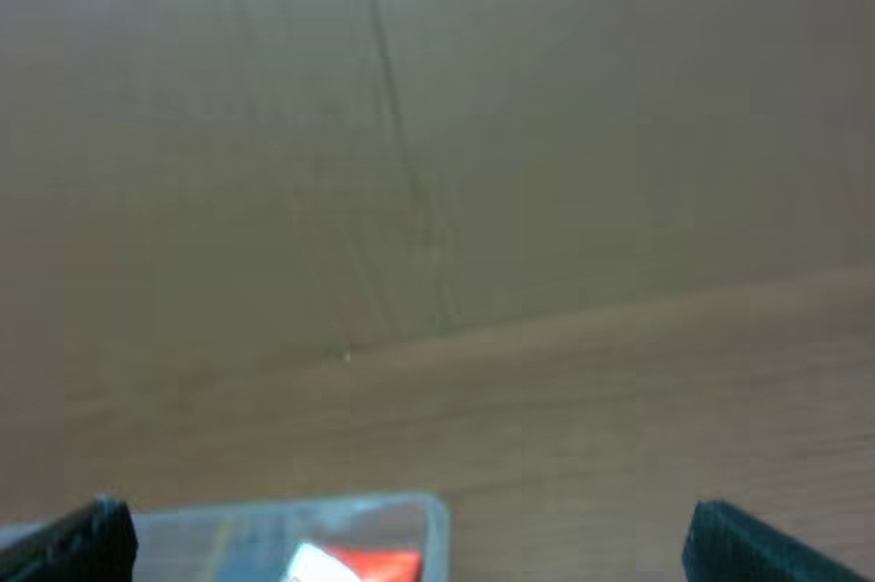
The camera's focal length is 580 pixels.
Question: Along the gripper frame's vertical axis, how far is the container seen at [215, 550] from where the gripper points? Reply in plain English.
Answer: The gripper's vertical error to the container seen at [215, 550], expressed in its own frame, is 202 mm down.

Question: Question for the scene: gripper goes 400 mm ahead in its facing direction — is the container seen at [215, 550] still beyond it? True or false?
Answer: false

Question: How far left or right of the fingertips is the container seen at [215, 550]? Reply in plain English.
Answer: The side-to-side move that centers the gripper on the container seen at [215, 550] is 114 mm left.

